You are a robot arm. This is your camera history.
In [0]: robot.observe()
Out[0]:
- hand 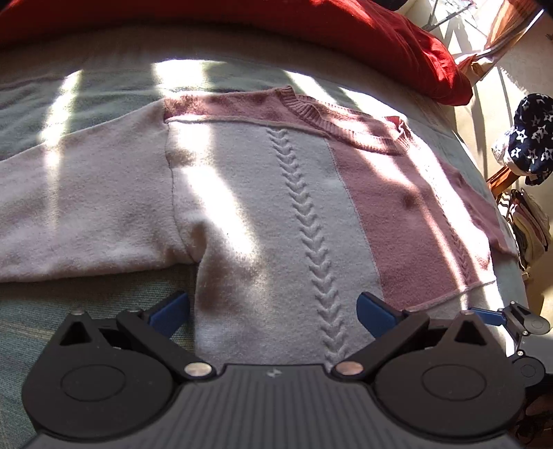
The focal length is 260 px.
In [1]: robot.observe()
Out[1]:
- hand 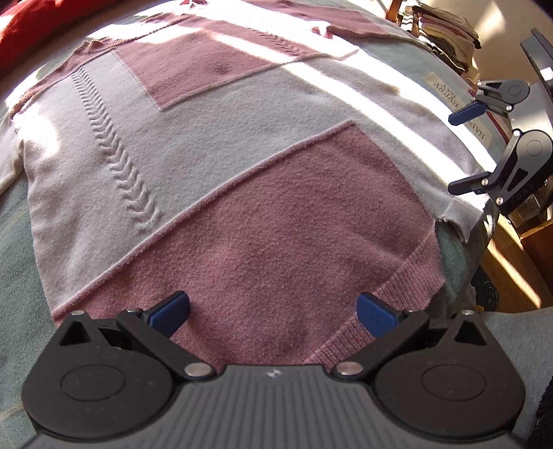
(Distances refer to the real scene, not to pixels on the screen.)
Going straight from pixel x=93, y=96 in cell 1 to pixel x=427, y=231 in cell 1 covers 0.36m.
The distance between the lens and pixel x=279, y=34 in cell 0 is 0.39m.
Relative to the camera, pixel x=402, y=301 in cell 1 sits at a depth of 0.17m.
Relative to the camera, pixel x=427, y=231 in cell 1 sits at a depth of 0.20m.
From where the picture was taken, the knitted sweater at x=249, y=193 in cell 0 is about 0.20m away.
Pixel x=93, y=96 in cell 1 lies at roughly 0.20m from the camera.
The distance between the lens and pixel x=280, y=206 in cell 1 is 0.18m.
